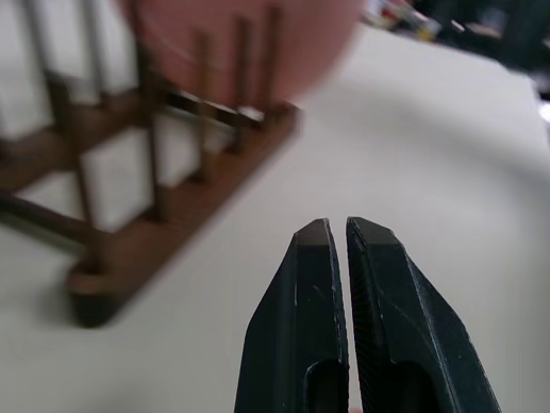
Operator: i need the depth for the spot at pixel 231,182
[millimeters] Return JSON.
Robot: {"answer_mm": 229}
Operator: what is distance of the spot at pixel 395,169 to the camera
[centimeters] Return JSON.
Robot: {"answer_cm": 29.7}
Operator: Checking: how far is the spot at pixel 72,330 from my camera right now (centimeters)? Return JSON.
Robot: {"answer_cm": 16.4}
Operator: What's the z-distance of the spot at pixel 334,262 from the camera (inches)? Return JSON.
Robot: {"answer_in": 3.1}
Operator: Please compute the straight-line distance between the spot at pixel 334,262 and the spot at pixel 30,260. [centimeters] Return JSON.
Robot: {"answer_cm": 16.2}
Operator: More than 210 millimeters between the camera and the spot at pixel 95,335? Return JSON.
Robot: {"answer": false}
